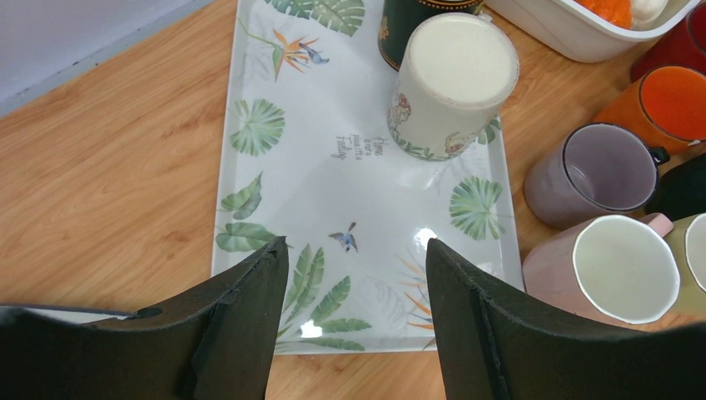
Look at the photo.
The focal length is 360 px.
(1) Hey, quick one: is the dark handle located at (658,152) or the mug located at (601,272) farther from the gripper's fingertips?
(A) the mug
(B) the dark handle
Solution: (B)
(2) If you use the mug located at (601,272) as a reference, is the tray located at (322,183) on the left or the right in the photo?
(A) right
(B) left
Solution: (B)
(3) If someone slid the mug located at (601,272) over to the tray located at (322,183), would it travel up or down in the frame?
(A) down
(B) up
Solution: (B)
